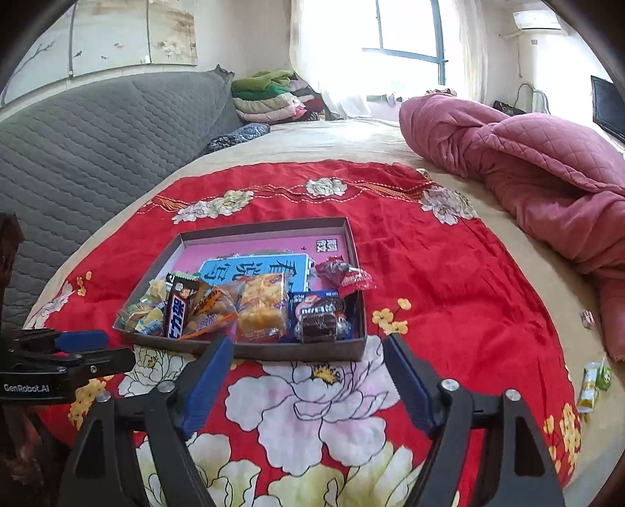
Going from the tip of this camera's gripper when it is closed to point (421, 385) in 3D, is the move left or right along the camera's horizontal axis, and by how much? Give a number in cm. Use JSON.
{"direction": "right", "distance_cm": 3.9}

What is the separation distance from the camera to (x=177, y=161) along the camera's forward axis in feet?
3.130

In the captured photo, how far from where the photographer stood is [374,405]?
176 millimetres

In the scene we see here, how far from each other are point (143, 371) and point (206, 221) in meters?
0.343

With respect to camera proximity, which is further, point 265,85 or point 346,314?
point 265,85

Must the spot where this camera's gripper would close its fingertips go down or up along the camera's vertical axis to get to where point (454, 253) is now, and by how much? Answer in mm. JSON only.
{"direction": "up", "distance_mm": 66}

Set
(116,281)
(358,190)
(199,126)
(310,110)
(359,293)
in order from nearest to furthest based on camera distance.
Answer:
(359,293) → (116,281) → (358,190) → (199,126) → (310,110)

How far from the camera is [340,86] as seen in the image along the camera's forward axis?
208.6 centimetres

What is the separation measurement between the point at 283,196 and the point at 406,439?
18.68 inches

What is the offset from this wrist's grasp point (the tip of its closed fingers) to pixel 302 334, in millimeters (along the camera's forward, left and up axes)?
(66, 7, -15)

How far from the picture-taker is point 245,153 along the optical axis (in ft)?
3.034

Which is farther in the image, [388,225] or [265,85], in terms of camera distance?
[265,85]

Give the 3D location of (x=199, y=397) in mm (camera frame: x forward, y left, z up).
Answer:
(73, 41, -46)

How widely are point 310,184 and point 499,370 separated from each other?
49.7 cm

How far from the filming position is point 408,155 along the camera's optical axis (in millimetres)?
754

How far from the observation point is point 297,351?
20.7cm

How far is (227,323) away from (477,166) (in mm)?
731

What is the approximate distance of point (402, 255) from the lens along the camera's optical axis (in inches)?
12.41

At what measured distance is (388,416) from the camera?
6.48 inches

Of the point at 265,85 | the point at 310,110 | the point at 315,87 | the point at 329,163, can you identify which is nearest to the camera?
the point at 329,163

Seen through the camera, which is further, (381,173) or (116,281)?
(381,173)

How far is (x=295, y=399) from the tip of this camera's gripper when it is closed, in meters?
0.098

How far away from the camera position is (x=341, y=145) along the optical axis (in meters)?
0.861

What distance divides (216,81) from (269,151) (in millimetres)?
1032

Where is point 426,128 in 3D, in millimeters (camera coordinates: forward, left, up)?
(561, -349, 431)

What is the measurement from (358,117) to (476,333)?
8.269 ft

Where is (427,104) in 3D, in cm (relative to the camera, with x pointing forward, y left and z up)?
(54.5, -36.9, 52.8)
